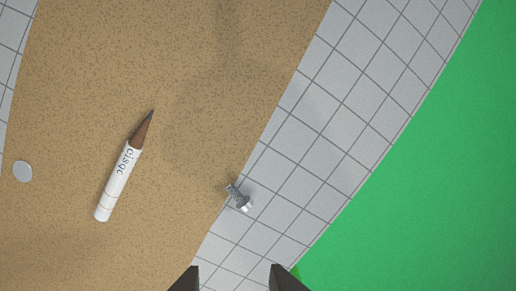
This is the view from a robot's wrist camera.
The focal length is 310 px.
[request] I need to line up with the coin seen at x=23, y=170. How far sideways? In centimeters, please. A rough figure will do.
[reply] left: 19 centimeters
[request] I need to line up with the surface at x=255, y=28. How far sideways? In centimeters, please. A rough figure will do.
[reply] right: 2 centimeters
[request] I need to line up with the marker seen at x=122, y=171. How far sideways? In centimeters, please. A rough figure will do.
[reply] left: 8 centimeters
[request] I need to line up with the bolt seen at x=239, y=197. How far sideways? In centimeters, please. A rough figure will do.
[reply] right: 1 centimeter
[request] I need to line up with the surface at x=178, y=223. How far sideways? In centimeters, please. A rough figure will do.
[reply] left: 4 centimeters
